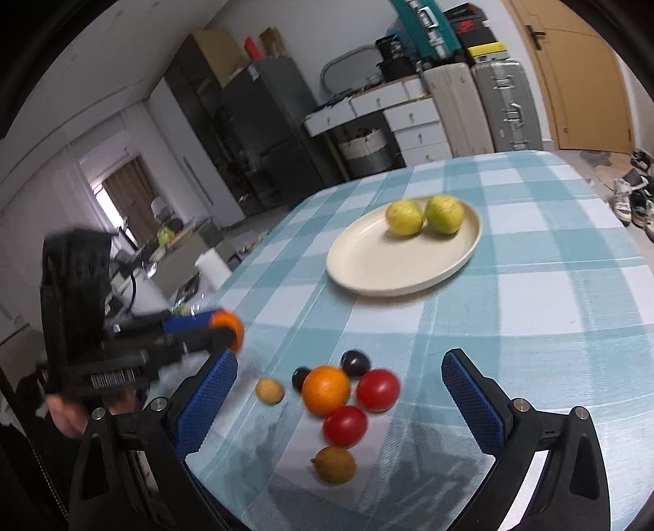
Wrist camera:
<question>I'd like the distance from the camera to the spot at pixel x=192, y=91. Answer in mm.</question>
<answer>1822 mm</answer>
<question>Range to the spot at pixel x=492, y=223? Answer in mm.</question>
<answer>272 mm</answer>
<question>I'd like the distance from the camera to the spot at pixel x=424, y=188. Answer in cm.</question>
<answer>43.3 cm</answer>
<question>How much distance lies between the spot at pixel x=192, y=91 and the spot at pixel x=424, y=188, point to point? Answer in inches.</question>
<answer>118.3 in</answer>
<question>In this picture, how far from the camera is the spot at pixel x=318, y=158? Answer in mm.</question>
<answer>1945 mm</answer>
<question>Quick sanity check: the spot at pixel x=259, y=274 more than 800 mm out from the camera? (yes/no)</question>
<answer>No</answer>
